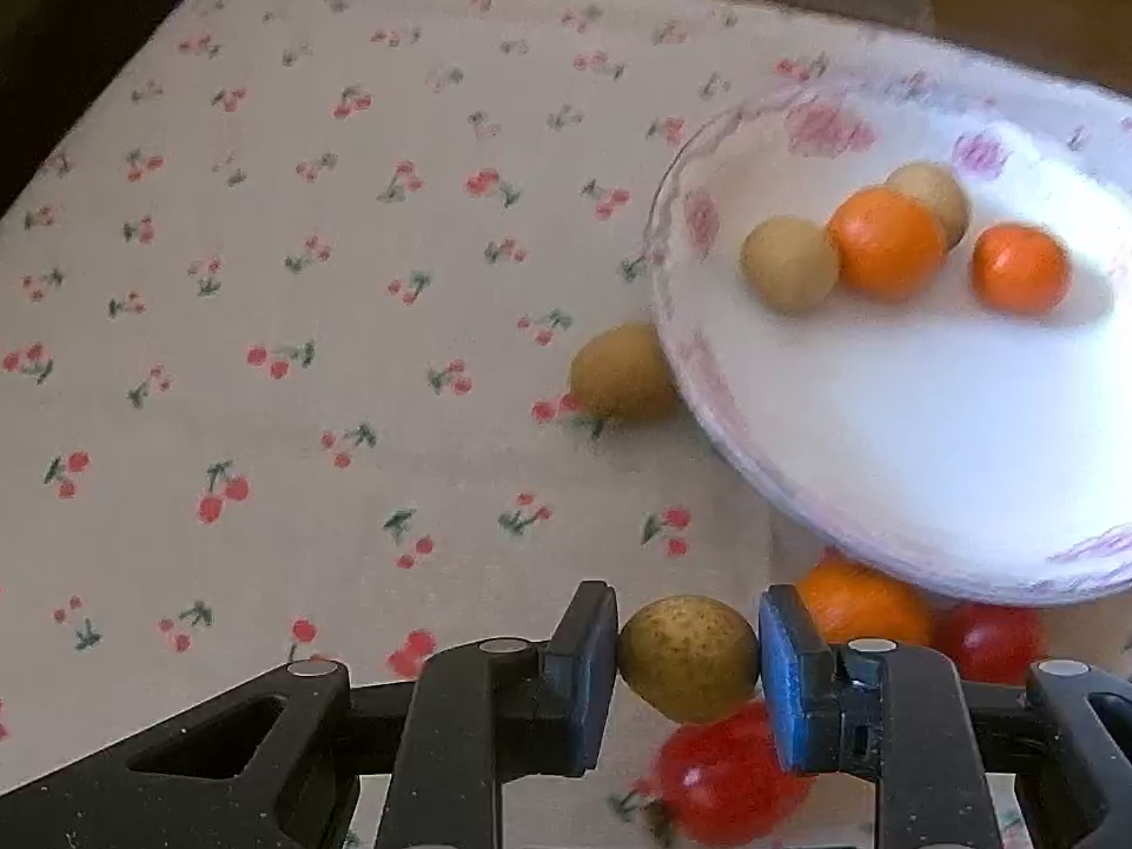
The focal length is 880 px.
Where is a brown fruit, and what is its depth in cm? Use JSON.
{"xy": [688, 657], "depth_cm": 13.7}
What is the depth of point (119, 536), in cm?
18.4
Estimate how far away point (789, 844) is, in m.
0.183
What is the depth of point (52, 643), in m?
0.165
